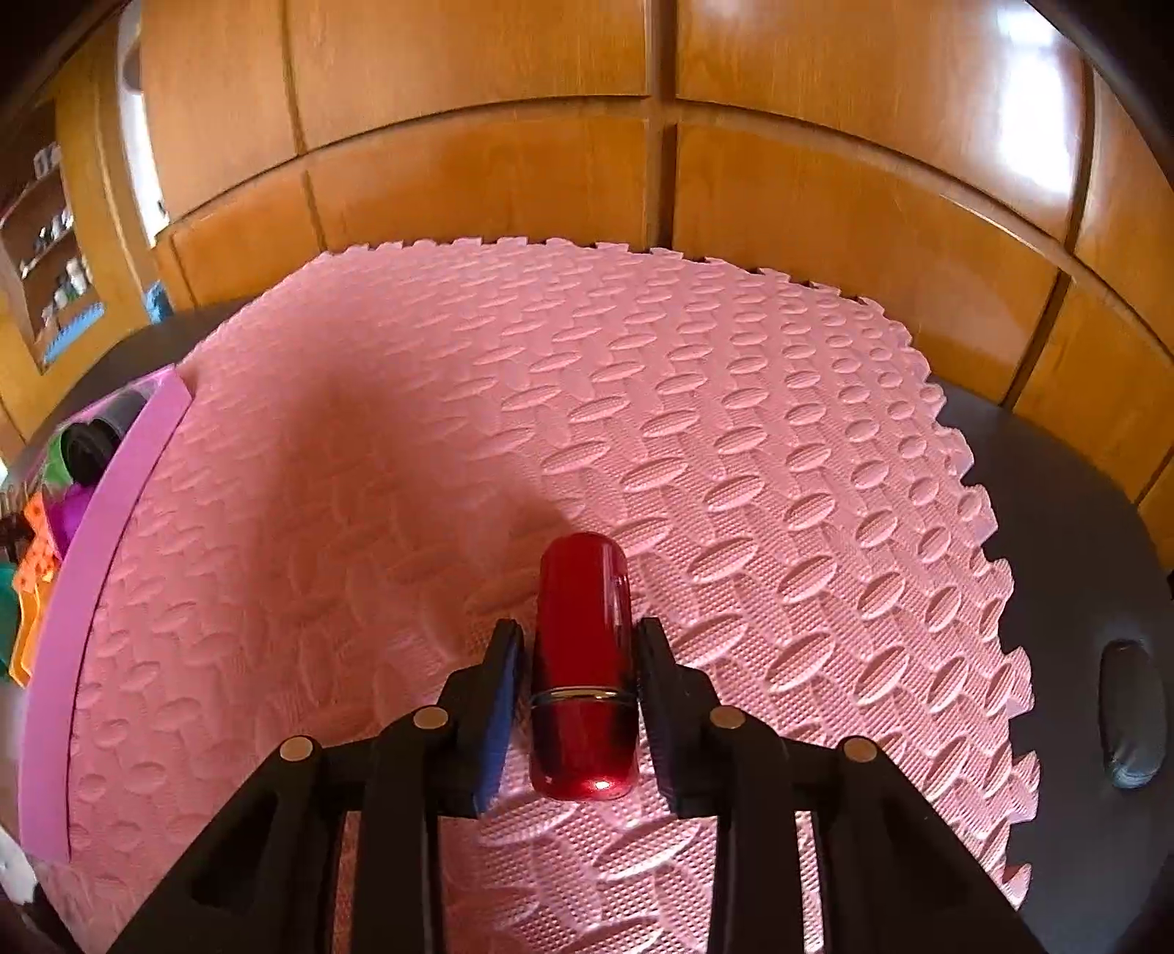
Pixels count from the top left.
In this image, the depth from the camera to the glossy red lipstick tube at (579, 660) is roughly 10.3 centimetres.
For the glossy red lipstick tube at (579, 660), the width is 2.5 centimetres.
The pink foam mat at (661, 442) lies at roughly 18.4 centimetres from the camera.
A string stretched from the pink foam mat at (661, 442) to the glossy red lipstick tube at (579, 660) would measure 10.9 centimetres.
